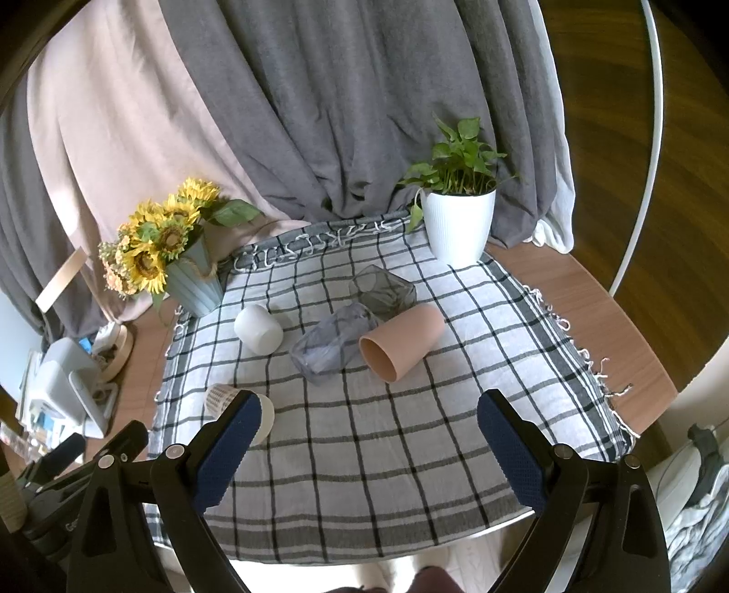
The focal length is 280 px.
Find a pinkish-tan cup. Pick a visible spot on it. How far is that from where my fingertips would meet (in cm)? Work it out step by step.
Where the fingertips would meet: pixel (371, 391), depth ~ 12.9 cm
Pinkish-tan cup: pixel (398, 345), depth ~ 33.6 cm
Ahead = object depth - fingertip depth = 33.6 - 12.9 = 20.7 cm
Right of the fingertips ~ 3.5 cm
Down from the fingertips ~ 0.1 cm
Total distance = sqrt(ahead**2 + right**2 + down**2) = sqrt(20.7**2 + 3.5**2 + 0.1**2) = 21.0 cm
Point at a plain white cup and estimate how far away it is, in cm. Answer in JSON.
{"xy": [256, 328], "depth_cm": 40.7}
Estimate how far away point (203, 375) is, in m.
0.425
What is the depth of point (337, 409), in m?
0.357
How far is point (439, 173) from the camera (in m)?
0.409
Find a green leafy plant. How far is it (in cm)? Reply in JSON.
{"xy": [467, 159], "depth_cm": 36.0}
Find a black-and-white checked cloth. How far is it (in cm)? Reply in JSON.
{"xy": [365, 468], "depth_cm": 29.5}
